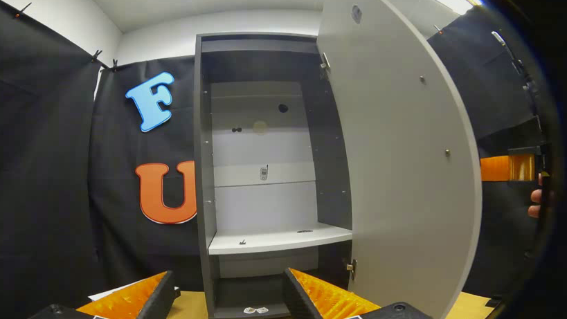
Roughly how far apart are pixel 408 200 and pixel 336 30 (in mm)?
481

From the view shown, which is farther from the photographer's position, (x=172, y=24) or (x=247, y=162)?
(x=172, y=24)

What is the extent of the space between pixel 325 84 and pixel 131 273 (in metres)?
1.12

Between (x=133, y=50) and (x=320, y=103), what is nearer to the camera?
(x=320, y=103)

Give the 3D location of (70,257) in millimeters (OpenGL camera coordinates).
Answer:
(-793, -427, -468)

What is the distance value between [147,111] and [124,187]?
0.43 m

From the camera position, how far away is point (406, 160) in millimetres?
338

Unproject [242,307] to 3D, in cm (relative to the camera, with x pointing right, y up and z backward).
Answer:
(-7.7, -40.7, -42.0)

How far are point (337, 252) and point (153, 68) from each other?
1.29m

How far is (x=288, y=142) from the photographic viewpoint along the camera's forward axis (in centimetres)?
78.6

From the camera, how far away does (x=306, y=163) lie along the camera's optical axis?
0.78m

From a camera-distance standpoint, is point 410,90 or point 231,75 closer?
point 410,90

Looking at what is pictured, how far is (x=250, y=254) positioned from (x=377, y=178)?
1.577 feet

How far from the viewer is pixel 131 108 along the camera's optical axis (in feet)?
2.87

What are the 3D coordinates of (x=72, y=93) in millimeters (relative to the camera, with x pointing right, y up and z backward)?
(-938, 385, -631)

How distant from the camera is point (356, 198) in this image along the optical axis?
498mm

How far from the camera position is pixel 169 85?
96.7 centimetres

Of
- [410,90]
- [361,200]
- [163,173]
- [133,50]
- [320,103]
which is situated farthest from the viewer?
[133,50]

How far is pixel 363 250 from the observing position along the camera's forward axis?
442 mm

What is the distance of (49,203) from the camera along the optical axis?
44.8 centimetres

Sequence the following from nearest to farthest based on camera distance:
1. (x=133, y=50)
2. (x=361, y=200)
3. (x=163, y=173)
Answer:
(x=361, y=200) → (x=163, y=173) → (x=133, y=50)

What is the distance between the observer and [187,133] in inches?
35.97

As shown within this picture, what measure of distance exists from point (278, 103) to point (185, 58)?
716mm
